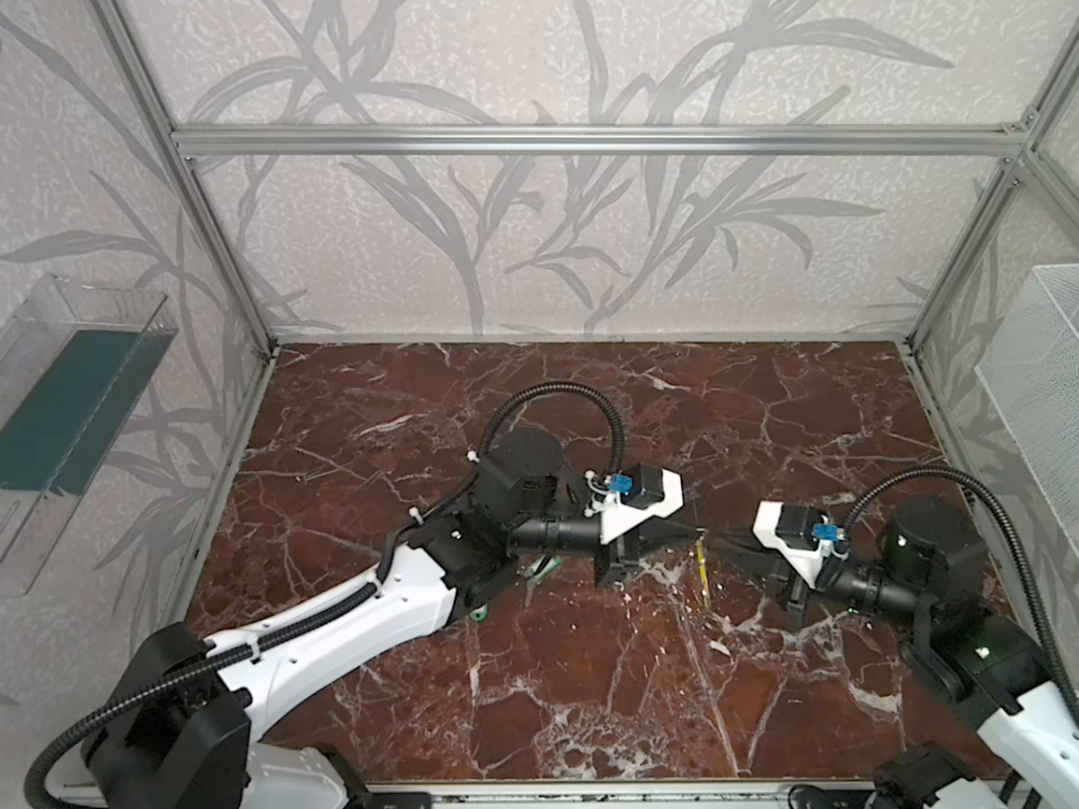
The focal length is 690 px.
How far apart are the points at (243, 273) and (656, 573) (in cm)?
82.0
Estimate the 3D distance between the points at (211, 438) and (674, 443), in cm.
75.2
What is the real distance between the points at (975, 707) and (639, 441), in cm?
63.1
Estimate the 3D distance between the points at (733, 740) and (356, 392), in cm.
77.0
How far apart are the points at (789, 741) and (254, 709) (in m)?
0.642
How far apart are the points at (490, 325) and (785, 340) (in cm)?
54.3
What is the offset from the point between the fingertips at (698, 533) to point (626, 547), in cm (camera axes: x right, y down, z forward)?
-7.6, 0.2, -5.5
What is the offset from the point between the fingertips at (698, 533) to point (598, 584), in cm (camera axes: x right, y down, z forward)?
-10.0, 4.3, -2.3
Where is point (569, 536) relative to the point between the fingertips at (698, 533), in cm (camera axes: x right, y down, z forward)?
-12.7, -0.6, -4.3
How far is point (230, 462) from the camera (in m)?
1.129
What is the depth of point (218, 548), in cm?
98.3
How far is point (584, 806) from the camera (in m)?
0.780
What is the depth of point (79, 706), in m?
0.811
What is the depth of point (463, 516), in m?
0.632
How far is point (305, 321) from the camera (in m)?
1.246
